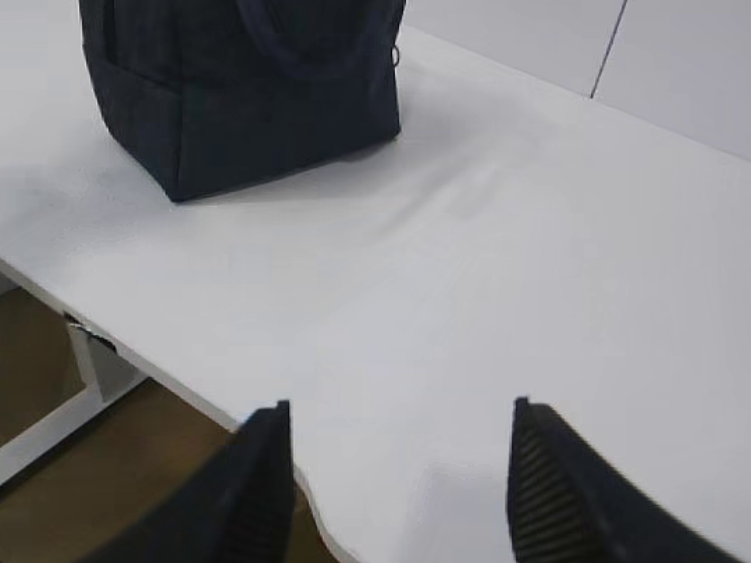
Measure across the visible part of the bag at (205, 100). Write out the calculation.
Real size: about 24.7 cm
Edges: (98, 100), (397, 100)
Apparent size = 397 - 98 = 299 px
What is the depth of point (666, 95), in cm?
71.8
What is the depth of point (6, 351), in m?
1.486
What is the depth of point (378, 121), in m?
0.611
